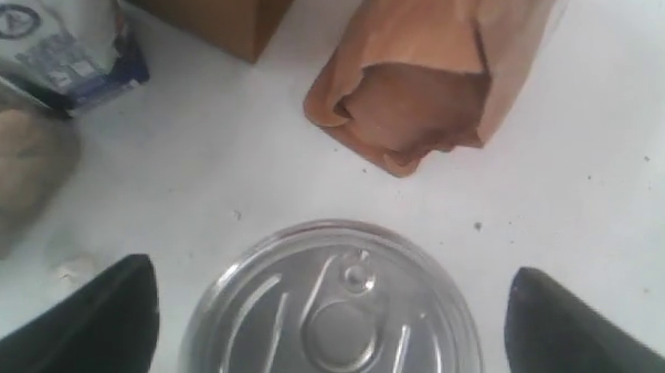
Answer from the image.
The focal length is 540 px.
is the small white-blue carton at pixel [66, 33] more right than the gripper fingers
no
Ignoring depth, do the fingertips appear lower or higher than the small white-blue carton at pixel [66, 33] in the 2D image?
lower
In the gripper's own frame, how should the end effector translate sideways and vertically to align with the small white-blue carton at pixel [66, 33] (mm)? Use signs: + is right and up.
[-90, 53]
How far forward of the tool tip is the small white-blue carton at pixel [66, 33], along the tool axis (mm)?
89
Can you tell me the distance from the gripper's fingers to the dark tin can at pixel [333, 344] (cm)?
1.9
